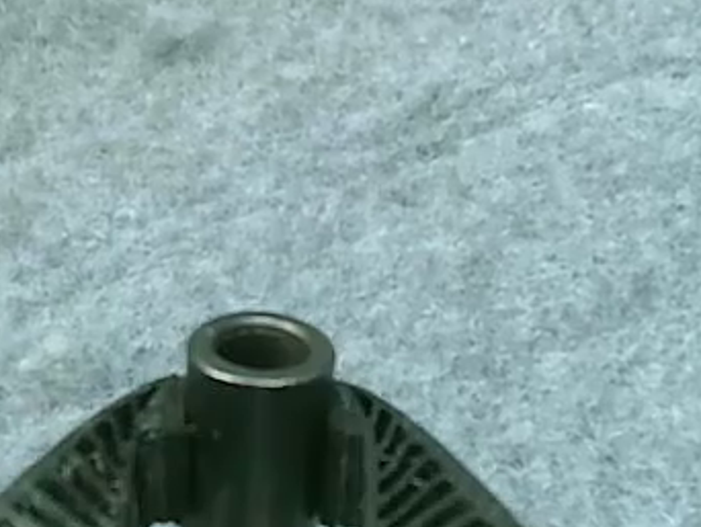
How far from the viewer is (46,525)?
9.4 centimetres

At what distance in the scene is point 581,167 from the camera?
17.6 centimetres

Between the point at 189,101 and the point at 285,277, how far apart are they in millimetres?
42

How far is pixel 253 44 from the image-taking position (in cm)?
18.8

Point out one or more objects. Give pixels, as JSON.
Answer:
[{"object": "held sleeve", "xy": [259, 363]}]

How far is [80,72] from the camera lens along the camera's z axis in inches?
7.54

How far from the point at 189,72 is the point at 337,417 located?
3.85 inches

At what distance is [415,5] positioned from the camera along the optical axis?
0.609 ft

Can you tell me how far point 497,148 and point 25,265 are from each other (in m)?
0.097

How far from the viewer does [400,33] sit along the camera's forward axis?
185mm

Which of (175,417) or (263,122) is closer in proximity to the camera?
(175,417)

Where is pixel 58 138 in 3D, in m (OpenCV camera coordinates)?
(-0.061, -0.026, 0.189)

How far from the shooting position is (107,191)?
18.6cm

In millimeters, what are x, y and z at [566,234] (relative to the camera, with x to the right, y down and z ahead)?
(40, -5, 174)

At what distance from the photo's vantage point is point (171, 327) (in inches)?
7.07

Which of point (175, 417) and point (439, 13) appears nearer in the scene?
point (175, 417)

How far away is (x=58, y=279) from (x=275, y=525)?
90 millimetres
